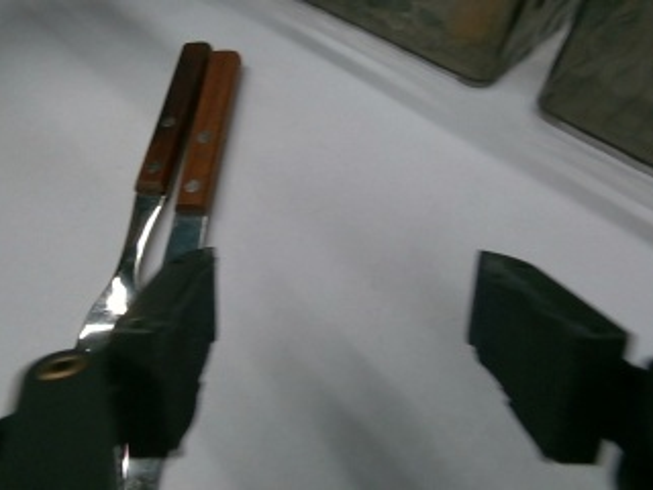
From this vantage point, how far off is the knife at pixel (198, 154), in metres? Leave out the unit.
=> 0.180
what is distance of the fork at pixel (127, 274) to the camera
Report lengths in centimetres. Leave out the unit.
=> 15.8
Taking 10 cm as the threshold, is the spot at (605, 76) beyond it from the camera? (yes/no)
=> Yes.
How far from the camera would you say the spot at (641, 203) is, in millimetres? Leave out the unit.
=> 171
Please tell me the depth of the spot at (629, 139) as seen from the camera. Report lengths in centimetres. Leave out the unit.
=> 17.5
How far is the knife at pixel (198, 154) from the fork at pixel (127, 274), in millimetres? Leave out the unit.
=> 57
